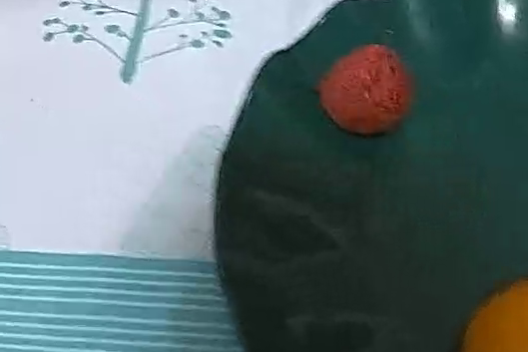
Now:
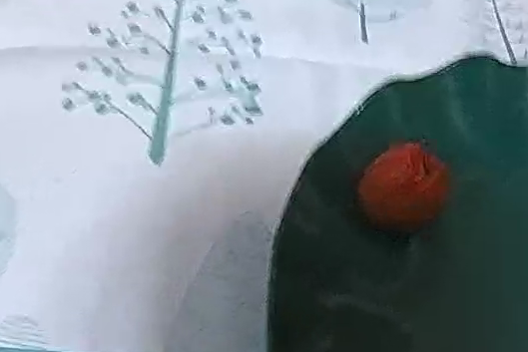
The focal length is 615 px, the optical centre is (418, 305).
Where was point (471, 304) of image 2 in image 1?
[433, 206]
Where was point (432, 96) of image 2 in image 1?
[395, 12]
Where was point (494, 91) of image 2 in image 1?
[460, 9]
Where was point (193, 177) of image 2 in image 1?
[162, 93]
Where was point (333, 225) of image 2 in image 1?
[289, 124]
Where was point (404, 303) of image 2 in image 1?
[363, 203]
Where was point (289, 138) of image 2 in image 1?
[257, 57]
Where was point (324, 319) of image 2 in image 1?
[276, 209]
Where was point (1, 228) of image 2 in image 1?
out of view
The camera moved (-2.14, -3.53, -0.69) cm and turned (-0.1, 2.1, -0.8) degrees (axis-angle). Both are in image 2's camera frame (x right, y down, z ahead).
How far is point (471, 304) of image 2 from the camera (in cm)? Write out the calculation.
In image 1: (433, 206)
Lens distortion: small
Without the rotation = (433, 206) rotated by (0.1, -2.1, 0.8) degrees = (412, 205)
Shift in y = 205 − 304 = -99 px
Pixels from centre = 205 − 305 = -100 px
Depth = (focal length × move down − pixels from centre × move ahead) / shift = (615 × (-3.53) − (-100) × (-0.69)) / (-99) = (-2170.95 − 69) / (-99) = -2239.95 / (-99) = 22.6 cm
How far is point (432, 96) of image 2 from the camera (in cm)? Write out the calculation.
In image 1: (395, 12)
Lens distortion: too large to triangulate
Depth by eye ≈ 23.0 cm
